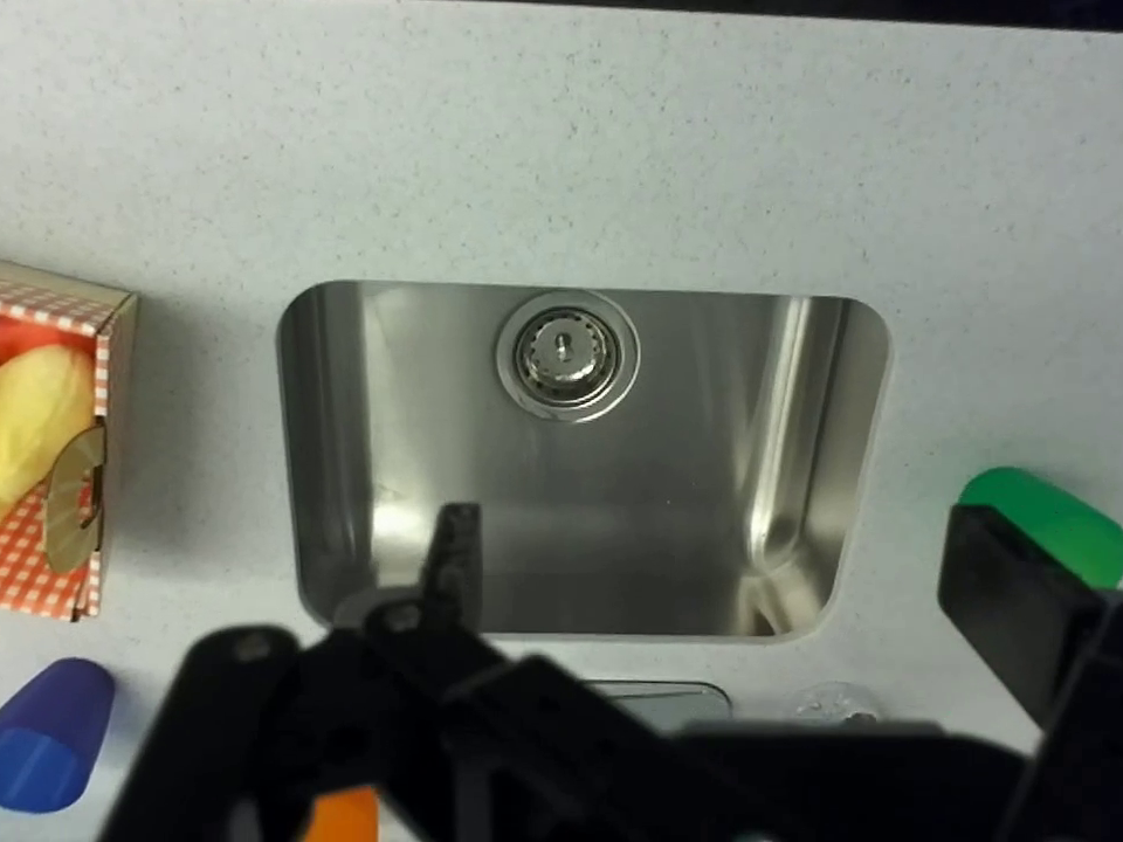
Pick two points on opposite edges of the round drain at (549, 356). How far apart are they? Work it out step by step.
Real size: about 11.5 cm
Edge pixels: (496, 356), (636, 356)
Apparent size = 636 - 496 = 140 px
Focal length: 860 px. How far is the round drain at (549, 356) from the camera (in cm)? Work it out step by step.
Depth = focal length * real size / apparent size = 860 * 11.5 / 140 = 70.6 cm
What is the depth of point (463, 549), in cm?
13.8
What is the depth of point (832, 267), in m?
0.511
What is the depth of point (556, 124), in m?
0.471
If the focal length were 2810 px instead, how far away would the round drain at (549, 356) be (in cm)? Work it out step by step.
Depth = focal length * real size / apparent size = 2810 * 11.5 / 140 = 230.8 cm
